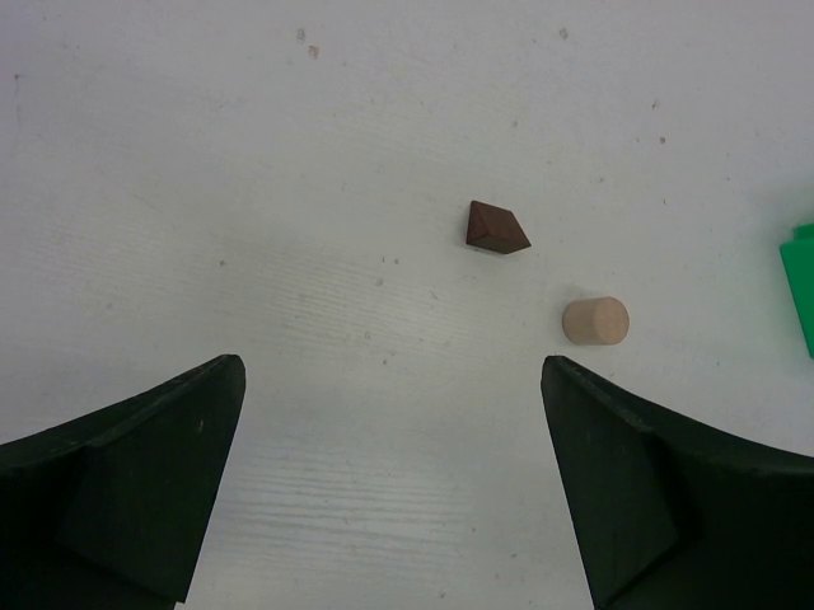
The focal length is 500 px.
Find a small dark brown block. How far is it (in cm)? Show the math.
Position in the image: (496, 231)
Endpoints: (470, 222), (525, 237)
Apparent span = sqrt((525 - 470)^2 + (237 - 222)^2) = 57 px
True span ≈ 3.4 cm
Depth = focal length * true span / apparent span = 500 * 3.4 / 57 = 29.8 cm
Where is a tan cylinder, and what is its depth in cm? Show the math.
Position in the image: (594, 320)
Endpoints: (562, 321), (628, 321)
Apparent span = 628 - 562 = 66 px
True span ≈ 3.9 cm
Depth = focal length * true span / apparent span = 500 * 3.9 / 66 = 29.5 cm
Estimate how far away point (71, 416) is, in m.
0.23
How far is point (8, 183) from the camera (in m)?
0.22
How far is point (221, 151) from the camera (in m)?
0.26
